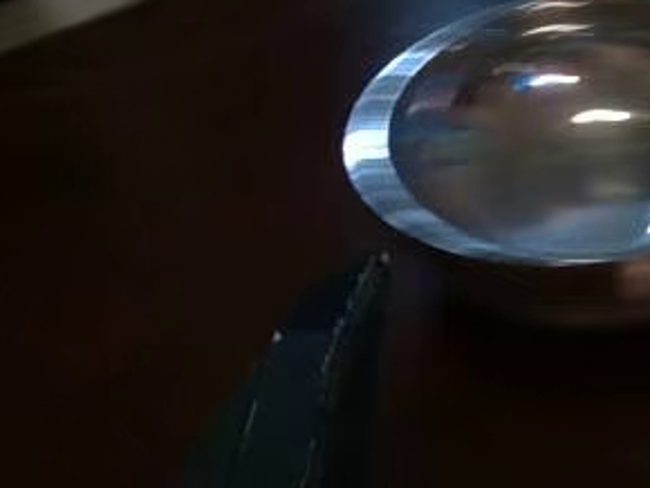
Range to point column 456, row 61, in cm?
Approx. 35.1 cm.
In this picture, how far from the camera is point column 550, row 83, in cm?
Approx. 35.3 cm.
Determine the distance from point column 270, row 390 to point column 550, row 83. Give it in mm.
Approx. 296 mm.
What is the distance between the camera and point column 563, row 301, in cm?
Approx. 27.4 cm.
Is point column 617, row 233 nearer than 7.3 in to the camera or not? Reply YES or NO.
NO.
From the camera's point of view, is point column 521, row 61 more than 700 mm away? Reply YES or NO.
NO.
